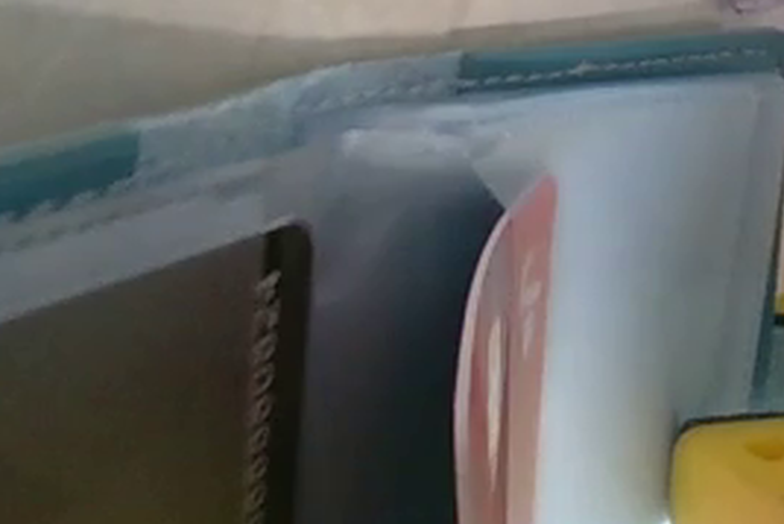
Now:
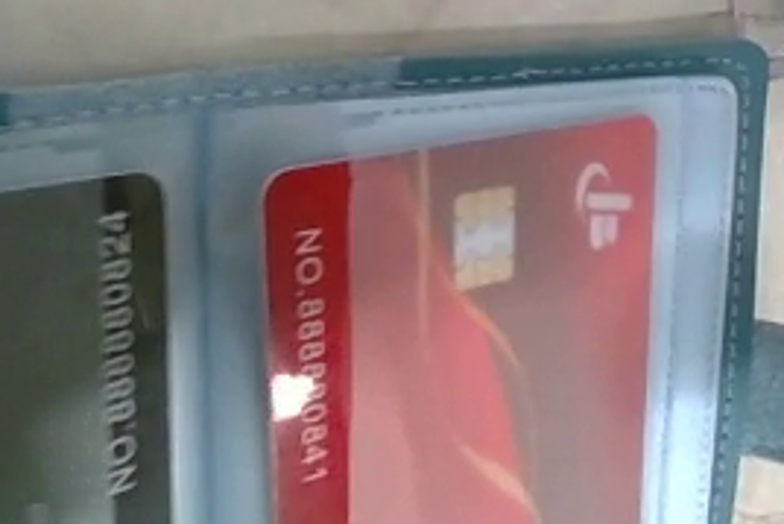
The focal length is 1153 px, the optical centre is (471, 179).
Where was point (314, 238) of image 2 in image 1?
moved
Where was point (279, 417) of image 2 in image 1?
moved
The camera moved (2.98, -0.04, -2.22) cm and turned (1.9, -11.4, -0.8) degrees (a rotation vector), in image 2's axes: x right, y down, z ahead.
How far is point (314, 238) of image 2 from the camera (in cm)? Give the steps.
In image 1: it moved, so can't triangulate
Depth by eye ≈ 11.3 cm
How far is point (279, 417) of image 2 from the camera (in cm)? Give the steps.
In image 1: it moved, so can't triangulate
Depth by eye ≈ 11.4 cm
